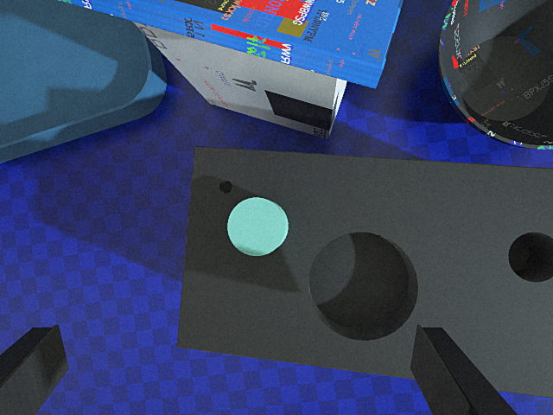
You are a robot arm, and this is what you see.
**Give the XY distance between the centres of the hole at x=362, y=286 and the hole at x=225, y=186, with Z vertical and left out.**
Roughly 0.06 m.

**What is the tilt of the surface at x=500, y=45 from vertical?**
Roughly 90°.

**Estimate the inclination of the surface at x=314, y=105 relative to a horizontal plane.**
Roughly 90°.

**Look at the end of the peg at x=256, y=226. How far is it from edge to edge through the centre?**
Roughly 0.02 m.

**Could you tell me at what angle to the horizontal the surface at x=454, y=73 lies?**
Roughly 50°.

